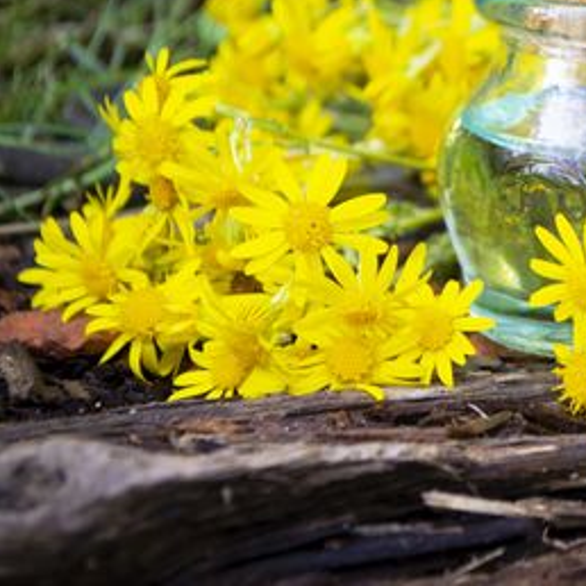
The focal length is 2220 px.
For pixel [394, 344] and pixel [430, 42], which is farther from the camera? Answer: Pixel [430, 42]
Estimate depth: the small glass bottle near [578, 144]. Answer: 349 millimetres
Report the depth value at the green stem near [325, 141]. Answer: 379 millimetres
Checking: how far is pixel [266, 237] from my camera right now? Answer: 335 millimetres
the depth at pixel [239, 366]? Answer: 334 millimetres
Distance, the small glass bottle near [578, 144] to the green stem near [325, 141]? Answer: 53 millimetres
